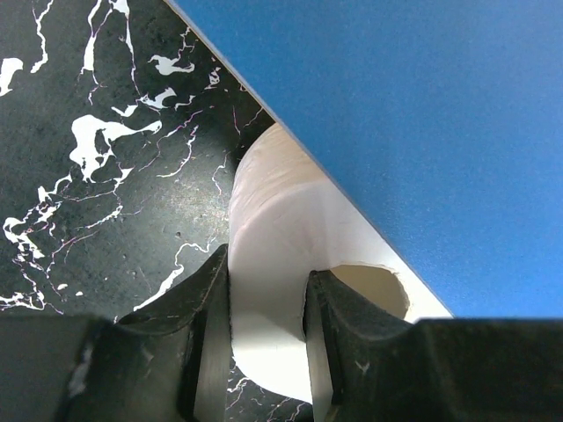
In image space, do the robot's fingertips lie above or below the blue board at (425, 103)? Below
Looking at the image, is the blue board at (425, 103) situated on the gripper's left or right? Right
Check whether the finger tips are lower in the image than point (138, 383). No
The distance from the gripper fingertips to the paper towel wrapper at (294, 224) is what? About 43 millimetres
